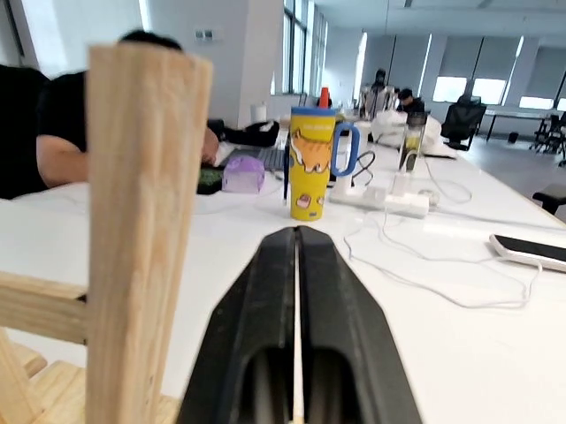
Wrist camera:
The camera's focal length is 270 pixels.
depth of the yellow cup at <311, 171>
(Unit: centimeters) Maybe 49.6cm.
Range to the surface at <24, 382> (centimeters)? It's about 17.2cm away.
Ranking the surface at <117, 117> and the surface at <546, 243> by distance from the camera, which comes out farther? The more distant is the surface at <546, 243>.
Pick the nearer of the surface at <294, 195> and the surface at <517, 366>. Looks like the surface at <517, 366>.
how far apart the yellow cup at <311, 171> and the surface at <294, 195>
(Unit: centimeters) Approximately 5.9cm.
